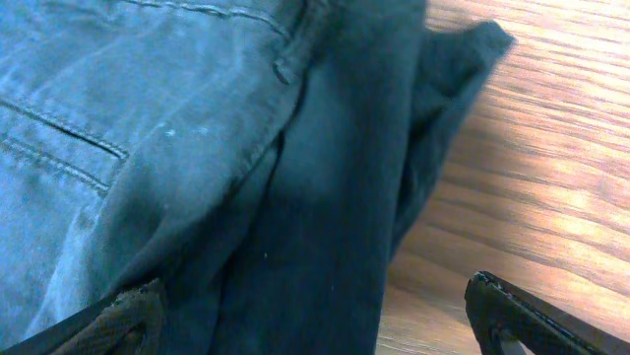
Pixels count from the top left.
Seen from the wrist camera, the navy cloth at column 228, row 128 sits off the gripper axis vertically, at 2.9 cm up.
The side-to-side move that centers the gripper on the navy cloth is 3.9 cm left.
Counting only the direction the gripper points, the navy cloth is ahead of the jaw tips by 6.8 cm.
